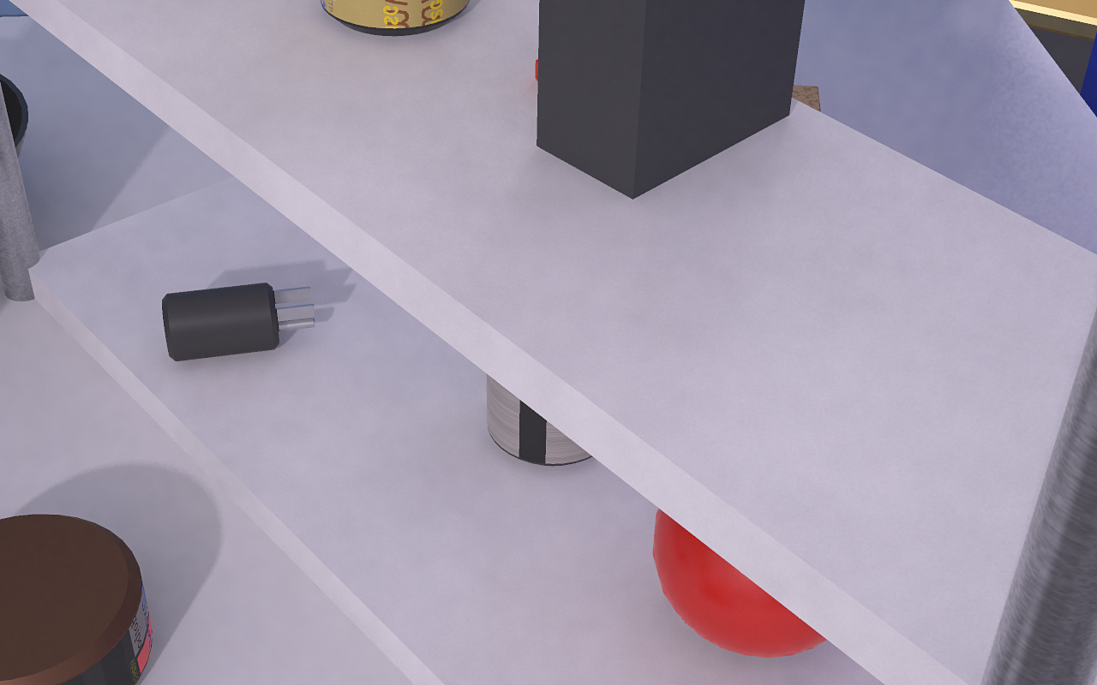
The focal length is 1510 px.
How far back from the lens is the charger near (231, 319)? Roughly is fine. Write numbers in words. sixty-four centimetres
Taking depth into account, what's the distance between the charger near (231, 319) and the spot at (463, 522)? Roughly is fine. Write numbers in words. fourteen centimetres
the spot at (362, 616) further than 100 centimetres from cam nope
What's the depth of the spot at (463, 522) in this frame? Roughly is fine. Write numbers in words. fifty-eight centimetres
